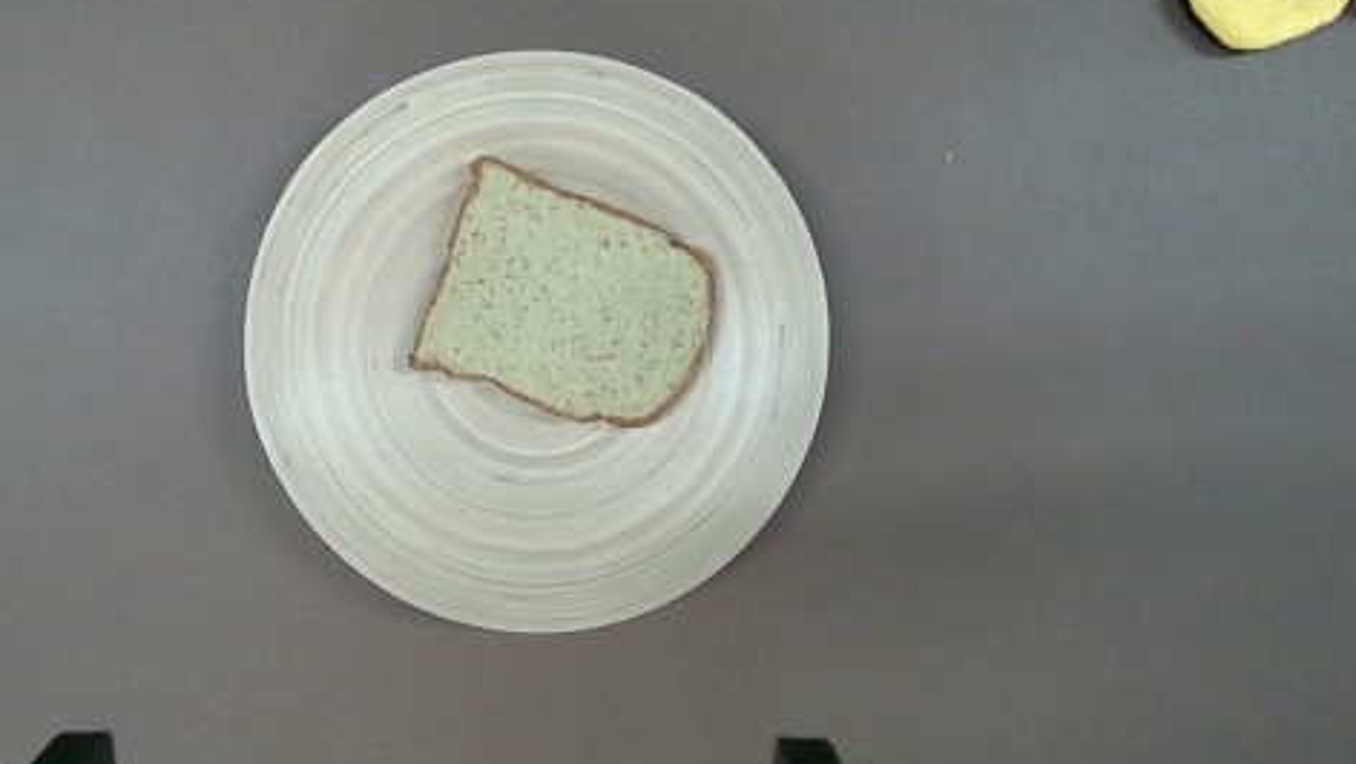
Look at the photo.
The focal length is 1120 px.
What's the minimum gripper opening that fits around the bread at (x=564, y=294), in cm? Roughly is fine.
The bread at (x=564, y=294) measures 14 centimeters across.
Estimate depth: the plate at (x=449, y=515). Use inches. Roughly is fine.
Seen from the camera, the plate at (x=449, y=515) lies at a depth of 24 inches.
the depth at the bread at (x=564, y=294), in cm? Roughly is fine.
The bread at (x=564, y=294) appears at a camera distance of 58 centimeters.
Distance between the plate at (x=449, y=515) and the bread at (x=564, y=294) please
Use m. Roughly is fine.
The plate at (x=449, y=515) and the bread at (x=564, y=294) sit about 0.13 meters from each other.
